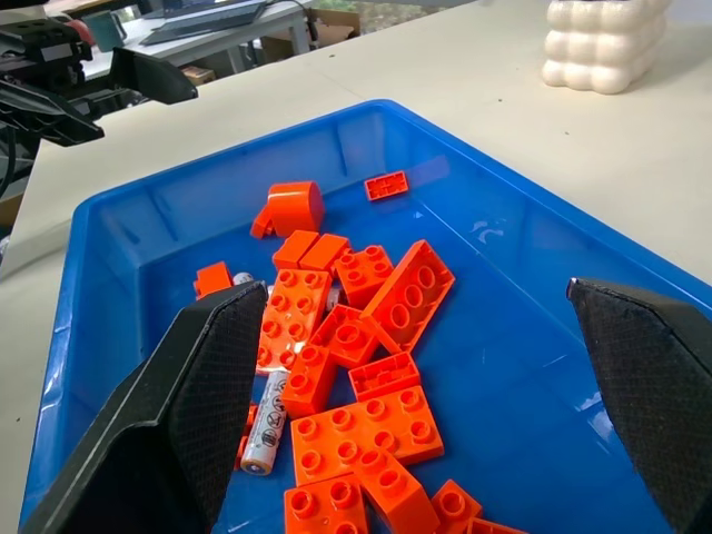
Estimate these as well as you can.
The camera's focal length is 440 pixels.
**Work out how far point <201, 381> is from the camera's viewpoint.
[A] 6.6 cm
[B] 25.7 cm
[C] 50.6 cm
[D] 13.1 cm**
[A]

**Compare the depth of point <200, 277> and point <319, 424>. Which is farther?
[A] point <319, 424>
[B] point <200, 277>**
[B]

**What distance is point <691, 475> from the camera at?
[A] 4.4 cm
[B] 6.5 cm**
[B]

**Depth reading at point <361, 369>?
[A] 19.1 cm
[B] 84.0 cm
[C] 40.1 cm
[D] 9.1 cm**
[A]

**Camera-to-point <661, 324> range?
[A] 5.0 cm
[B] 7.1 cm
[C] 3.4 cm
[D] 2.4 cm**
[B]

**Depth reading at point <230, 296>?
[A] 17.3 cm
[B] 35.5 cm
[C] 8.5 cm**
[C]

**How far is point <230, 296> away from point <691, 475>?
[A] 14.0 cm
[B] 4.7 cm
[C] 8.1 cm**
[C]

